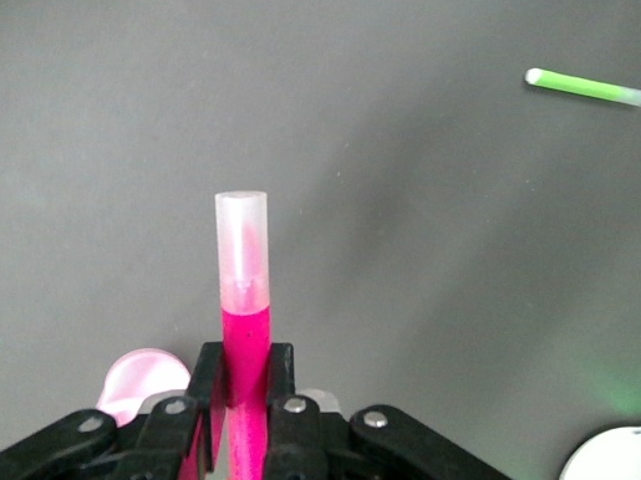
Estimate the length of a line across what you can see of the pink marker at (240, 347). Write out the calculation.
Actual size ≈ 1.3 cm
Endpoints: (224, 348), (269, 346)
Apparent size = √((269 − 224)² + (348 − 346)²) = 45 px
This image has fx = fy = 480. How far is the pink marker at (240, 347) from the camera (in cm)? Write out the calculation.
Distance from the camera = focal length × actual size / apparent size = 480 × 1.3 / 45 = 13.9 cm
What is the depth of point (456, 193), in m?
0.48
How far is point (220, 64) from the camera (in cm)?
42.7
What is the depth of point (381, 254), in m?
0.47
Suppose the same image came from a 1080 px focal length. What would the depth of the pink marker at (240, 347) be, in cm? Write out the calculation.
Distance from the camera = focal length × actual size / apparent size = 1080 × 1.3 / 45 = 31.2 cm
